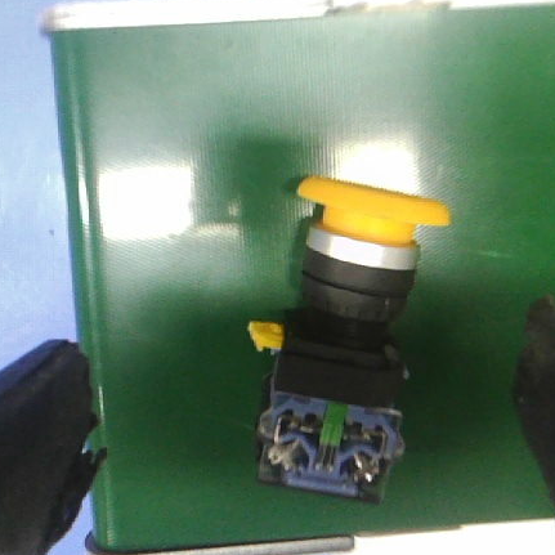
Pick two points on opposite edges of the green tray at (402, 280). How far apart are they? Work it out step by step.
True size ≈ 15.1 cm
Endpoints: (381, 9), (422, 528)
Size in the image = √((422 − 381)² + (528 − 9)²) = 521 px
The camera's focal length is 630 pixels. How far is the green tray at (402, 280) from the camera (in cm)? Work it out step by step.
Depth = focal length × true size ÷ size in the image = 630 × 15.1 ÷ 521 = 18.3 cm
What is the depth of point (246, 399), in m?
0.18
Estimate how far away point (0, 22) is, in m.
0.23
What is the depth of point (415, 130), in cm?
17.9
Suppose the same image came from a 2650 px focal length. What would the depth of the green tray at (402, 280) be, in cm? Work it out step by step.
Depth = focal length × true size ÷ size in the image = 2650 × 15.1 ÷ 521 = 76.8 cm
